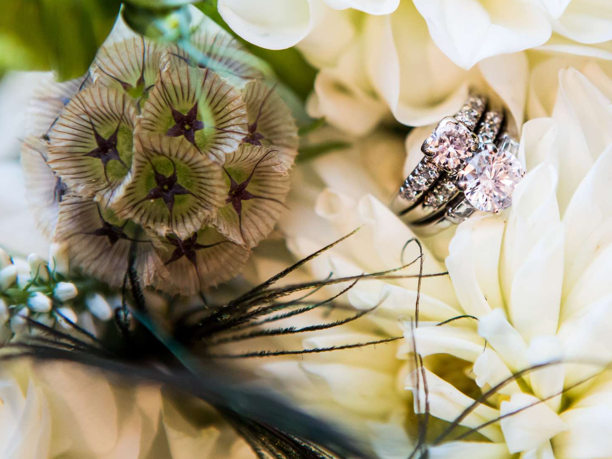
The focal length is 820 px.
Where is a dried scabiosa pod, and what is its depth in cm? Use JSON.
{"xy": [161, 161], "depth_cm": 11.8}
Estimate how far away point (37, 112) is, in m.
0.125
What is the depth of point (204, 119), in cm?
11.9
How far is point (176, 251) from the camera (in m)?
0.123
